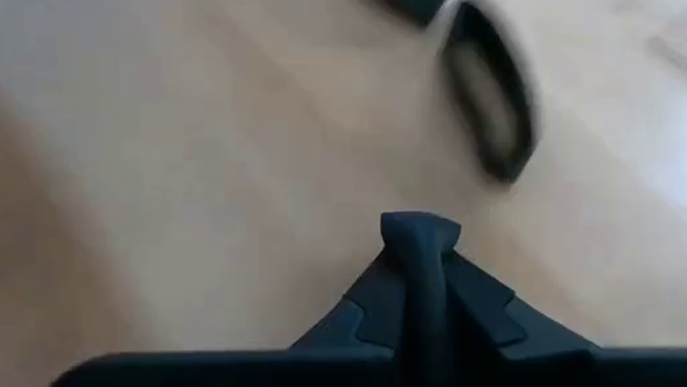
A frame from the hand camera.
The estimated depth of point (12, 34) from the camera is 15 centimetres.
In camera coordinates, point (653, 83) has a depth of 14 centimetres.
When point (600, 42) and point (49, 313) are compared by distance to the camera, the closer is point (49, 313).
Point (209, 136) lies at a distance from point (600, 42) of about 14 centimetres.
